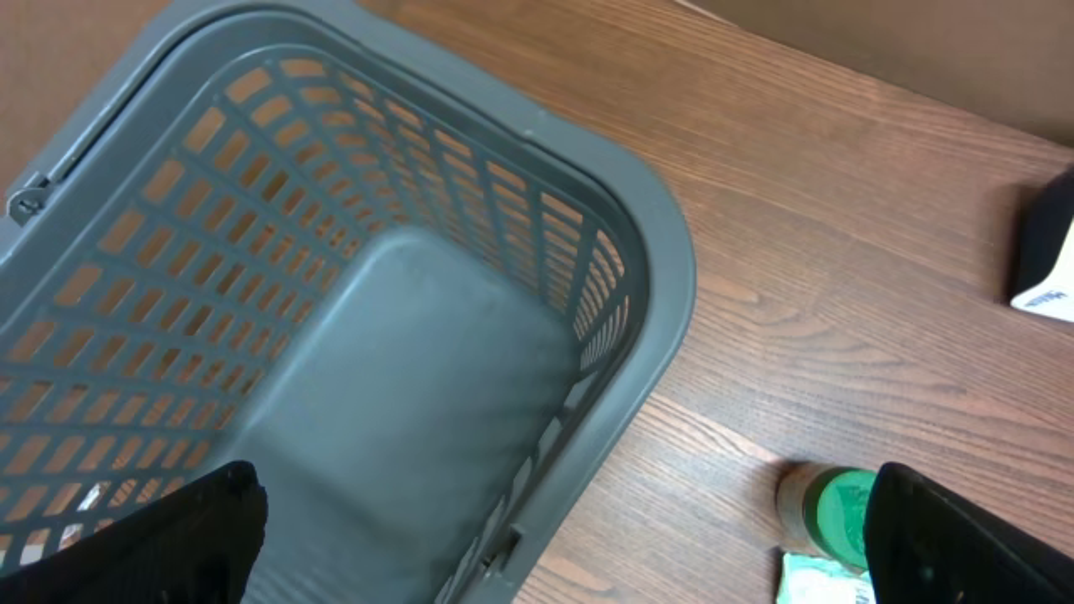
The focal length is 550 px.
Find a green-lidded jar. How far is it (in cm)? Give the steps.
Position in the image: (823, 495)
Opposite edges: (819, 554), (828, 465)
Span in the image = sqrt((828 - 819)^2 + (554 - 465)^2) = 89 px
Actual span: about 6.2 cm
Distance from the camera = focal length * actual span / span in the image = 550 * 6.2 / 89 = 38.3 cm
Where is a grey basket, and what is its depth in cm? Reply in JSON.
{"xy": [348, 269], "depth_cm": 50.3}
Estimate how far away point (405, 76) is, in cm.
26.5
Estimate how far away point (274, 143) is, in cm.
35.2
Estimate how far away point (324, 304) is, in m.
0.497
